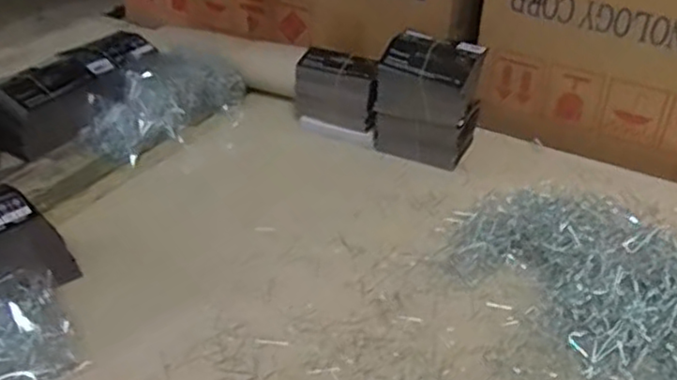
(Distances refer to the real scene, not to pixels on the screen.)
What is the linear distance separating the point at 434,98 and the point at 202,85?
0.30 meters

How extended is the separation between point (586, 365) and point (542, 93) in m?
0.39

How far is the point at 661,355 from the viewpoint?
0.53 metres

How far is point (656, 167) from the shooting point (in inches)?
31.57

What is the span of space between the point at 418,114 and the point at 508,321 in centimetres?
26.6

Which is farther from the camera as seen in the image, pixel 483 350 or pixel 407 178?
pixel 407 178

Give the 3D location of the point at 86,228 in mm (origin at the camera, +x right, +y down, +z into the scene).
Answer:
(-247, 38, 687)

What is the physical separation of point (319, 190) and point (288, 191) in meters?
0.03

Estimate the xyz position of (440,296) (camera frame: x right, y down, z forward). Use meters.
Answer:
(0.091, 0.096, 0.609)

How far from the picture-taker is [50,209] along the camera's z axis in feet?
2.31

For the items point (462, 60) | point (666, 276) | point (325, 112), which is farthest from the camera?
point (325, 112)

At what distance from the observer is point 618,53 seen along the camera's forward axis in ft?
2.46

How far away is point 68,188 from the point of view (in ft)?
2.43

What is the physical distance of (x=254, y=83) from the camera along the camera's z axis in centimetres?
89.5

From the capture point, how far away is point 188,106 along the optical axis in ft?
2.73

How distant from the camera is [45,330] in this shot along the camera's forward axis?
1.806 ft

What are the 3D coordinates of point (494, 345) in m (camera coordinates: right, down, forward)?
(0.129, 0.129, 0.559)

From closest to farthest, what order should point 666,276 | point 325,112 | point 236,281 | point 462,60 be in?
1. point 666,276
2. point 236,281
3. point 462,60
4. point 325,112

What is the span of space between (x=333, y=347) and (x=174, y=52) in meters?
0.48

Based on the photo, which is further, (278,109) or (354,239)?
(278,109)

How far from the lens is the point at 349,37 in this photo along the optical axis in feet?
3.02

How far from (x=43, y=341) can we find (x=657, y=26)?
658 millimetres
